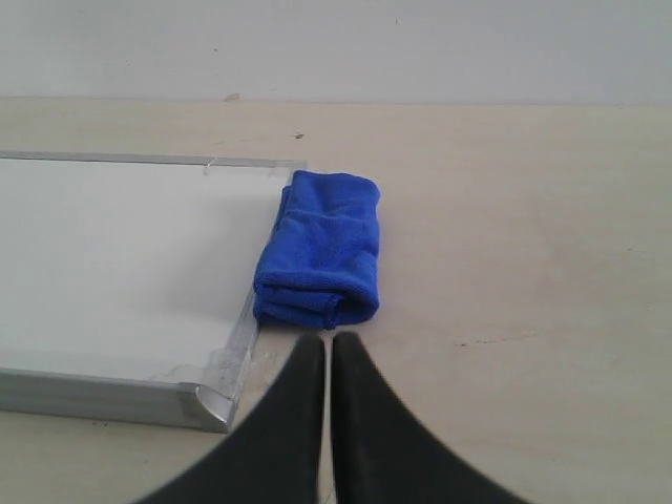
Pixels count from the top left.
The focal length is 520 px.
Relative to the cloth at (320, 251), point (594, 18) is further back by 7.4 inches.
Relative to point (326, 273), point (625, 192) is further back by 4.9 inches.
Relative to point (421, 290), point (279, 91) is further back by 11.1 inches.
The direct distance between point (447, 466) and the cloth at (320, 251) works out to 12.3 inches.
Point (447, 466) lies at roughly 2.6 inches from the camera.
From the lens, point (585, 225) is about 17.3 inches away.
As the crow flies, point (421, 290) to point (585, 225) is 6.5 inches.
From point (625, 192) to point (326, 273) it is 12.0 inches.
